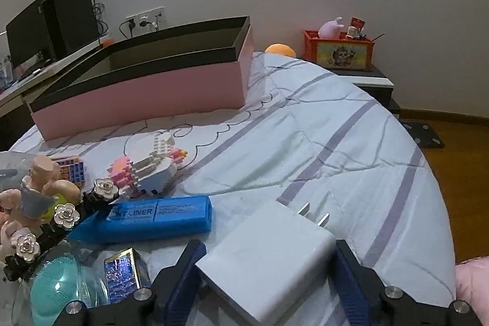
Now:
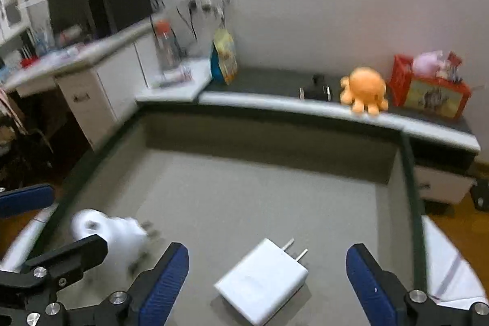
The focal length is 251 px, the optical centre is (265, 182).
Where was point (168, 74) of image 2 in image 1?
hidden
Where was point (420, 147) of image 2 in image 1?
hidden
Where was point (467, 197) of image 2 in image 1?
hidden
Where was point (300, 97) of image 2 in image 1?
hidden
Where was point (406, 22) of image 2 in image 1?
[308, 2]
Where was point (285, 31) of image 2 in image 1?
hidden
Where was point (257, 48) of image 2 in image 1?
hidden
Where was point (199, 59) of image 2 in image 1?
hidden
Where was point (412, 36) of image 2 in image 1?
[315, 12]
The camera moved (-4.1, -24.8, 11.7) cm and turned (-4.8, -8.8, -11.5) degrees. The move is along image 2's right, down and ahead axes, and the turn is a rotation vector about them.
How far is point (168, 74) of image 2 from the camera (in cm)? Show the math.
Same point in image 1: hidden, so can't triangulate
Estimated depth ≈ 102.0 cm
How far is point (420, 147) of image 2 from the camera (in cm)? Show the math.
Same point in image 1: hidden, so can't triangulate
Estimated depth ≈ 81.8 cm
